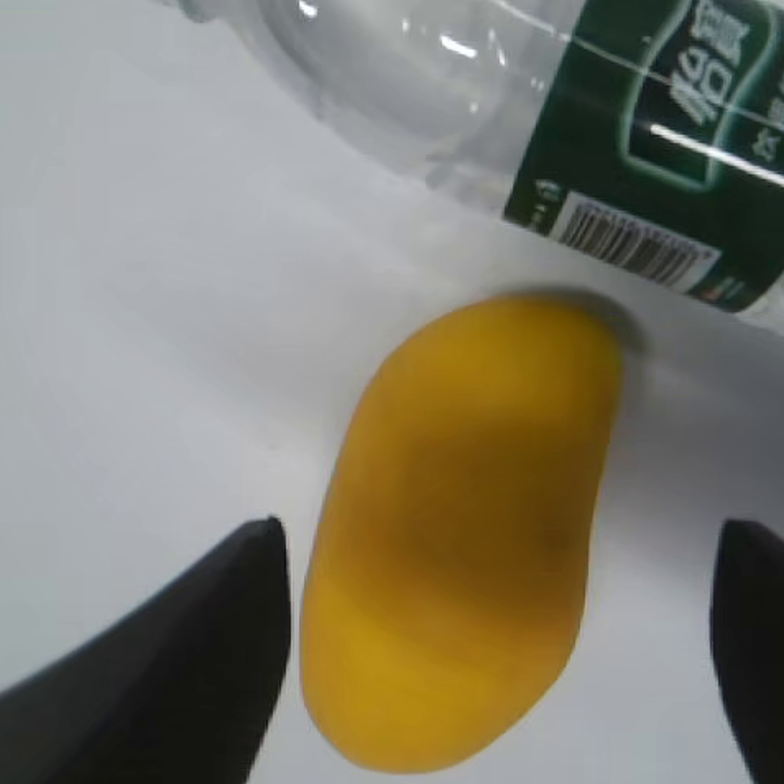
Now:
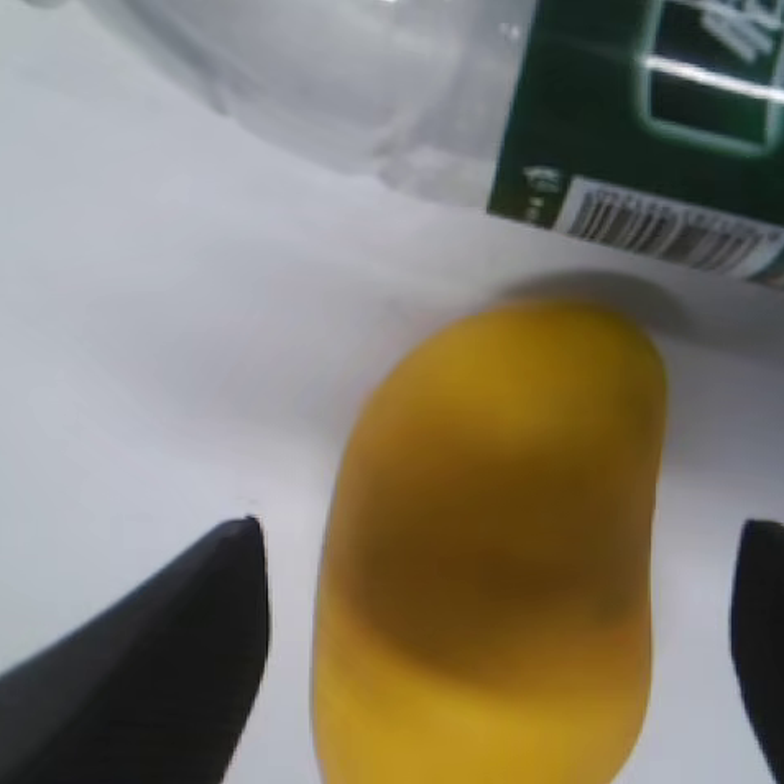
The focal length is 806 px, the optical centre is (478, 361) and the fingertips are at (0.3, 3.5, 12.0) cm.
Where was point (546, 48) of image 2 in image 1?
[560, 100]
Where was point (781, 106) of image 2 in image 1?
[717, 160]
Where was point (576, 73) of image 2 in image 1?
[579, 117]
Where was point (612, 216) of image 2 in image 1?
[593, 225]
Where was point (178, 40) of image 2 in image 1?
[298, 55]
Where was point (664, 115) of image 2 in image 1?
[637, 153]
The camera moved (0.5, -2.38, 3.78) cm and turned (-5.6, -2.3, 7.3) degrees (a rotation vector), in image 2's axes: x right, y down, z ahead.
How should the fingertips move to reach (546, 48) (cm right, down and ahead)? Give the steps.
Match in image 1: (560, 100)
Lens distortion: small
With the camera's turn undone = (560, 100) rotated by (5.6, 2.3, -7.3) degrees = (556, -2)
Parallax in y = -2 - 48 = -50 px
Pixels from centre = -2 - 361 = -363 px
Depth = (focal length * move down - pixels from centre * move ahead) / parallax = (806 * (-2.38) - (-363) * 3.78) / (-50) = (-1918.28 - (-1372.14)) / (-50) = -546.14 / (-50) = 10.9 cm
Right of the camera = (x - centre x) * depth / focal length = (546 - 478) * 10.9 / 806 = 0.9 cm
Down from the camera = (y - centre y) * depth / focal length = (48 - 361) * 10.9 / 806 = -4.2 cm
From the fingertips = (right, down, depth) - fingertips = (0.9, -4.2, 10.9) - (0.3, 3.5, 12.0) = (0.6, -7.7, -1.1) cm
Between the fingers? no
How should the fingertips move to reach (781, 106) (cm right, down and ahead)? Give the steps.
Match in image 1: (717, 160)
Lens distortion: small
With the camera's turn undone = (717, 160) rotated by (5.6, 2.3, -7.3) degrees = (727, 38)
Parallax in y = 38 - 106 = -68 px
Pixels from centre = 38 - 361 = -323 px
Depth = (focal length * move down - pixels from centre * move ahead) / parallax = (806 * (-2.38) - (-323) * 3.78) / (-68) = (-1918.28 - (-1220.94)) / (-68) = -697.34 / (-68) = 10.3 cm
Right of the camera = (x - centre x) * depth / focal length = (781 - 478) * 10.3 / 806 = 3.9 cm
Down from the camera = (y - centre y) * depth / focal length = (106 - 361) * 10.3 / 806 = -3.3 cm
From the fingertips = (right, down, depth) - fingertips = (3.9, -3.3, 10.3) - (0.3, 3.5, 12.0) = (3.6, -6.8, -1.7) cm
Between the fingers? no
